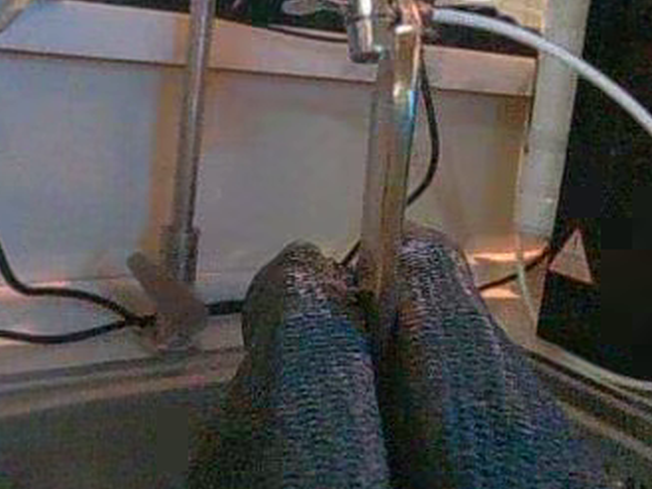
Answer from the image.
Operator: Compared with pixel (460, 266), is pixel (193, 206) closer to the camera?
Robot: No
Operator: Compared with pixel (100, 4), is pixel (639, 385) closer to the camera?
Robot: No
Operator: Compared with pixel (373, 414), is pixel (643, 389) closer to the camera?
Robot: No
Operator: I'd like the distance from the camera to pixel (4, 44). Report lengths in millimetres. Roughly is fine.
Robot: Maybe 483 mm.
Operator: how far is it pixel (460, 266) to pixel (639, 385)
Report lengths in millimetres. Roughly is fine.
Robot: approx 567 mm
